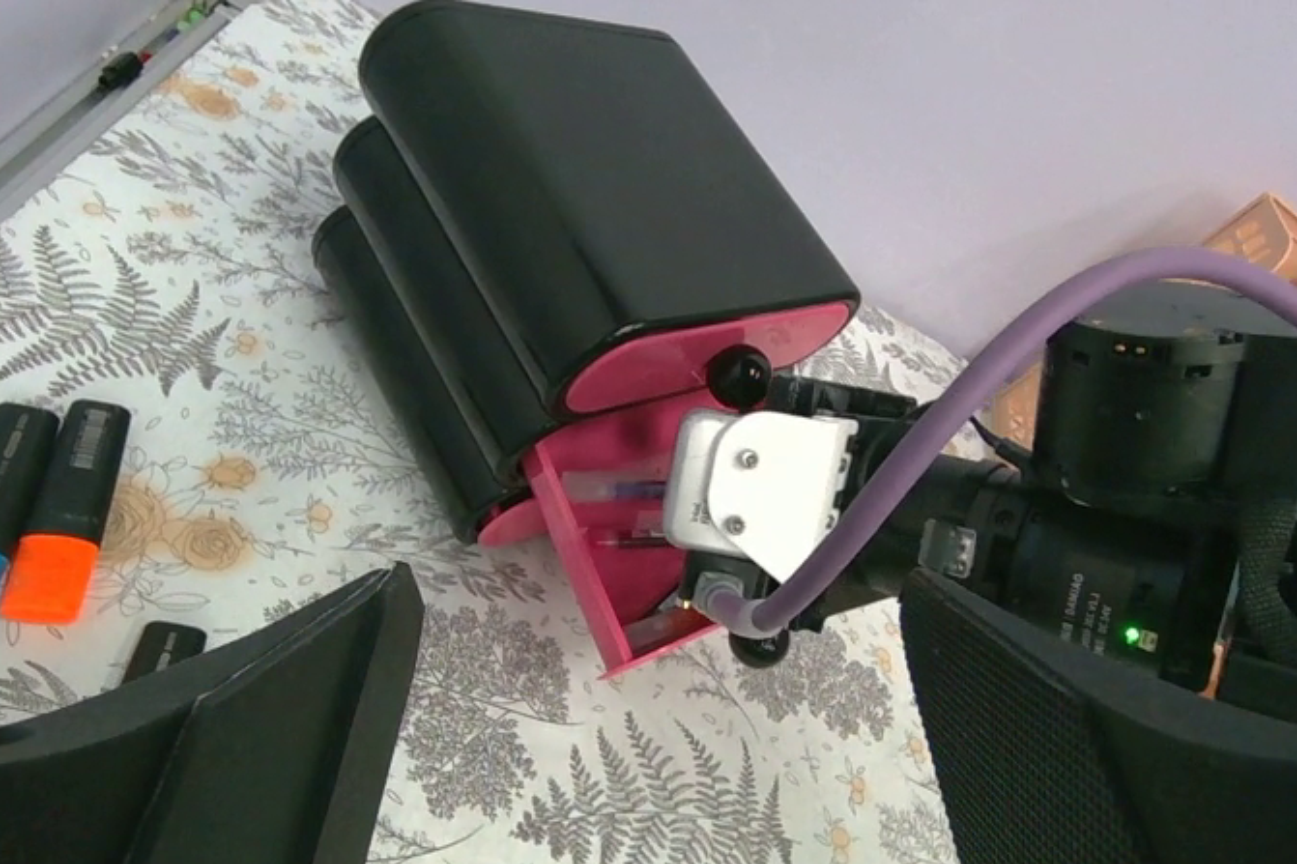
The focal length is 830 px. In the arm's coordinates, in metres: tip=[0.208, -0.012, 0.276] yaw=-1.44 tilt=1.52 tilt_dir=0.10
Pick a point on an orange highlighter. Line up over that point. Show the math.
Orange highlighter: at (45, 590)
Spot straight below the gripper: (346, 859)
Offset right in the image ≈ -0.138 m
Offset up in the image ≈ 0.082 m
Image right, in the arm's axes = (cos(yaw), sin(yaw)) = (cos(-1.44), sin(-1.44)) = (0.130, -0.991)
Image up, in the arm's axes = (-sin(yaw), cos(yaw)) = (0.991, 0.130)
Move = offset right * image right + offset up * image up = -0.138 * (0.130, -0.991) + 0.082 * (0.991, 0.130) = (0.063, 0.147) m
New position = tip + move = (0.208, -0.012) + (0.063, 0.147) = (0.271, 0.135) m
Distance to move = sqrt(0.063^2 + 0.147^2) = 0.160 m
Lined up to begin with (within 0.02 m)? 0.160 >= 0.02, so no
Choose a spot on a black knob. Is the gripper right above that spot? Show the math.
Black knob: at (739, 368)
Spot straight below the gripper: (346, 859)
Offset right in the image ≈ 0.099 m
Offset up in the image ≈ 0.188 m
Image right, in the arm's axes = (cos(yaw), sin(yaw)) = (cos(-1.44), sin(-1.44)) = (0.130, -0.991)
Image up, in the arm's axes = (-sin(yaw), cos(yaw)) = (0.991, 0.130)
Move = offset right * image right + offset up * image up = 0.099 * (0.130, -0.991) + 0.188 * (0.991, 0.130) = (0.199, -0.074) m
New position = tip + move = (0.208, -0.012) + (0.199, -0.074) = (0.407, -0.086) m
Distance to move = sqrt(0.199^2 + (-0.074)^2) = 0.212 m
Lined up (within 0.02 m)? 0.212 >= 0.02, so no
